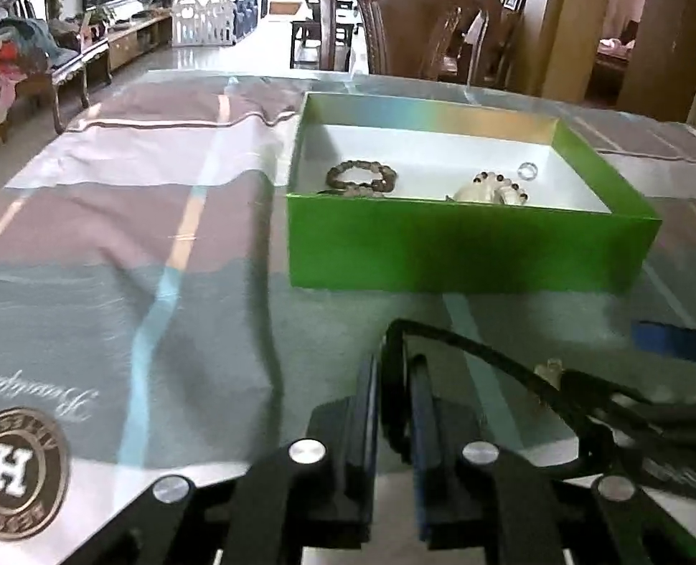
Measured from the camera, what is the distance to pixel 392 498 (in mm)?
190

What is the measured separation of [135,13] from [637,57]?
4711 mm

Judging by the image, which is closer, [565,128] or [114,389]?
[114,389]

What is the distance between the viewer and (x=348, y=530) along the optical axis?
6.6 centimetres

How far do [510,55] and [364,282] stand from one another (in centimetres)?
259.5

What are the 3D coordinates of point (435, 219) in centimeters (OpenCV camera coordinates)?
(5.2, -3.8, 25.9)

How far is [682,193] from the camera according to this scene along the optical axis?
1.578 feet

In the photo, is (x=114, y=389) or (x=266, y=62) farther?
(x=266, y=62)

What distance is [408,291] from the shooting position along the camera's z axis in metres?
0.301

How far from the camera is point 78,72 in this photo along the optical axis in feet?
8.080

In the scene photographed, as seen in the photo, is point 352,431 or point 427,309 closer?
point 352,431

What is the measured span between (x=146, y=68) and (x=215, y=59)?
67.0 cm

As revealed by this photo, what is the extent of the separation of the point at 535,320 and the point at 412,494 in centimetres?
15.7

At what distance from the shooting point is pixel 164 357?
0.241 metres

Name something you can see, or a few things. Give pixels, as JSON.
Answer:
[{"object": "thin black cord", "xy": [462, 342]}]

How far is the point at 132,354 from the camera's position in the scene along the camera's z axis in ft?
0.784

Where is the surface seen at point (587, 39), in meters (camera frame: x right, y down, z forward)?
(1.235, -1.268, 1.805)

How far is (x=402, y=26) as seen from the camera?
91.7 cm
